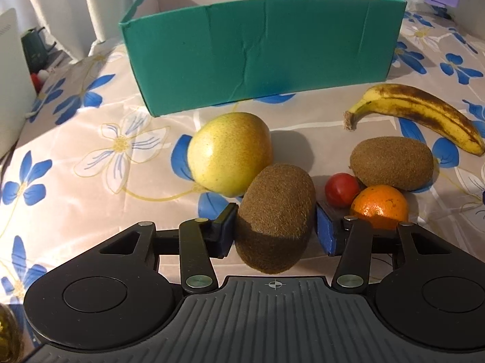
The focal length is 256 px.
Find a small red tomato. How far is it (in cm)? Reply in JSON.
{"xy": [341, 188], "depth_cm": 17.7}
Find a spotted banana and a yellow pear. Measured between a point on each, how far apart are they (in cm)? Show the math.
Spotted banana: pixel (417, 111), depth ≈ 23.6 cm
Yellow pear: pixel (229, 152), depth ≈ 15.8 cm
Offset across the image ≈ 18.2 cm
Depth offset = 23.6 − 15.8 = 7.8 cm
Total distance = √(offset across the image² + depth offset²) = √(18.2² + 7.8²) = 19.8 cm
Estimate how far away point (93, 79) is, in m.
0.307
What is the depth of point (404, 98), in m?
0.235
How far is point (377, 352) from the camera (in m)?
0.035
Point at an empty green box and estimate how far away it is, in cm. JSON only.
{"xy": [260, 56], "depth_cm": 22.7}
